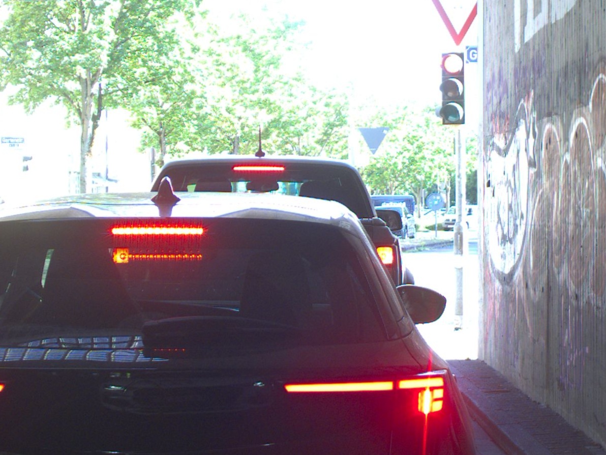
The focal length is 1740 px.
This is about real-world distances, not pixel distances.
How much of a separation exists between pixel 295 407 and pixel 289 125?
242 feet

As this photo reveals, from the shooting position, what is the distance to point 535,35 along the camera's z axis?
43.2 feet

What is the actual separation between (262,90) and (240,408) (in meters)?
73.7

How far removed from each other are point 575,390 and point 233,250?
23.1 feet

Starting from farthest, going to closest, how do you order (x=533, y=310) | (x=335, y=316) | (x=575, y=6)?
(x=533, y=310), (x=575, y=6), (x=335, y=316)

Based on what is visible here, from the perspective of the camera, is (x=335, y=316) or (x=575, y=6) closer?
(x=335, y=316)

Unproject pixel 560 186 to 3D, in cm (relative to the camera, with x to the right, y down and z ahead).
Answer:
(179, -28, 1209)

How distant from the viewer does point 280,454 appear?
431 cm

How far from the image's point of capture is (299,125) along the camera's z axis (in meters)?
77.7

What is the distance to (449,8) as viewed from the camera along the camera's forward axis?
19301mm

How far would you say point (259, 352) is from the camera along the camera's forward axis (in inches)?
174

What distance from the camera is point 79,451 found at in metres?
4.35

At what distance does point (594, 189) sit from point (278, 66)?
69.7 meters

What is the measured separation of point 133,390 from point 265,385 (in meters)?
0.33

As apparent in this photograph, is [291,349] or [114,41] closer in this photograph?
[291,349]

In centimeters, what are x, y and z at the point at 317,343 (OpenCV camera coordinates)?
(4, 30, 454)

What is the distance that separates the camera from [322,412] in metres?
4.41

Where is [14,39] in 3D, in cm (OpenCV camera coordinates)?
(-926, -599, 5612)

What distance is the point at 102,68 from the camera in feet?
192

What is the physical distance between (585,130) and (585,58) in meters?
0.45

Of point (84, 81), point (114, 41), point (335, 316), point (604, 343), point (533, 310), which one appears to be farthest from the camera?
point (84, 81)

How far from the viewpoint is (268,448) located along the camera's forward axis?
4305 mm

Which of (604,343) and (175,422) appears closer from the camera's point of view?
(175,422)
